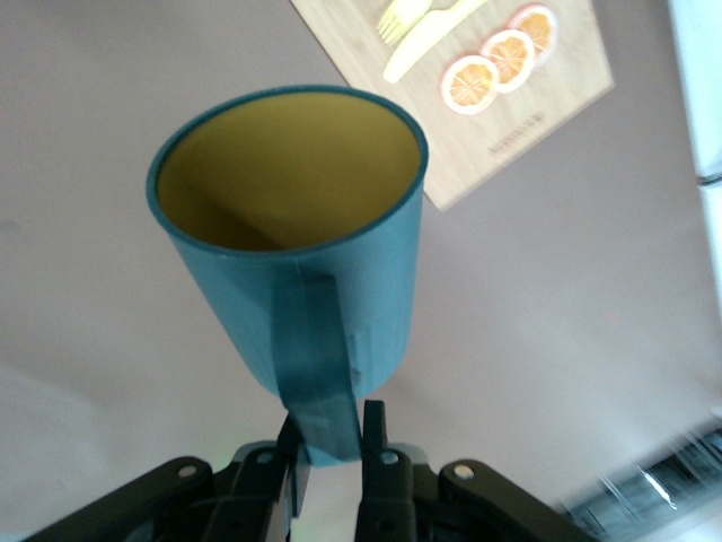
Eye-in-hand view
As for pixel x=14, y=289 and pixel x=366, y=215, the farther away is pixel x=14, y=289.
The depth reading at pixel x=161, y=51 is 38.5 centimetres.
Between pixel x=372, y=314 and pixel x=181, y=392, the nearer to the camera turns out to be pixel x=372, y=314.
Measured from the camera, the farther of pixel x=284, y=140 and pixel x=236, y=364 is pixel x=236, y=364.
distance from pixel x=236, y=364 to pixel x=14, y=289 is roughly 27.2 centimetres
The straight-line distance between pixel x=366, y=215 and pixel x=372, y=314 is 5.2 centimetres.
